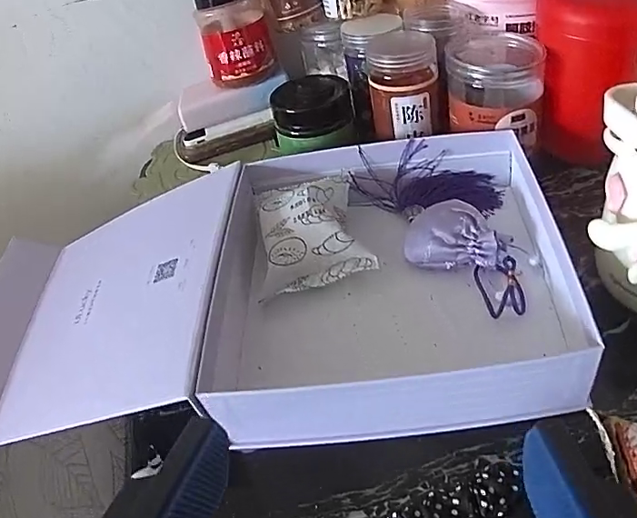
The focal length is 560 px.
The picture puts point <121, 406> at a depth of 32 cm.
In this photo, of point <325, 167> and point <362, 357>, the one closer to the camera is point <362, 357>.
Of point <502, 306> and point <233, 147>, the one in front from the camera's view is point <502, 306>.
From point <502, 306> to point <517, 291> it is 3 cm.
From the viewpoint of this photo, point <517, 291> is 37 cm away.
